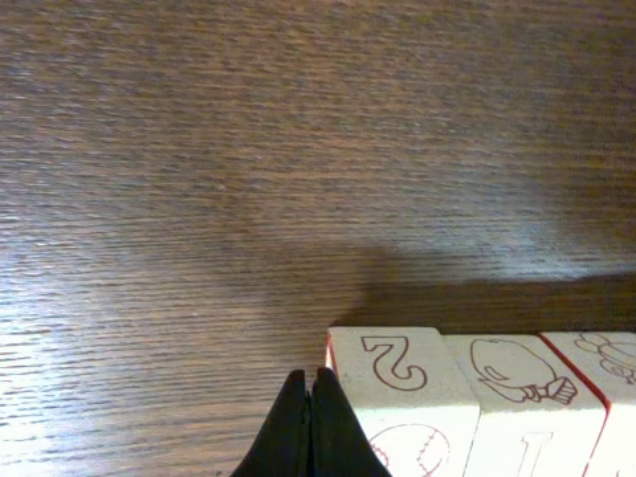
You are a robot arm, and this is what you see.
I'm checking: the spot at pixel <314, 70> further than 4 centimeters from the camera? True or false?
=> True
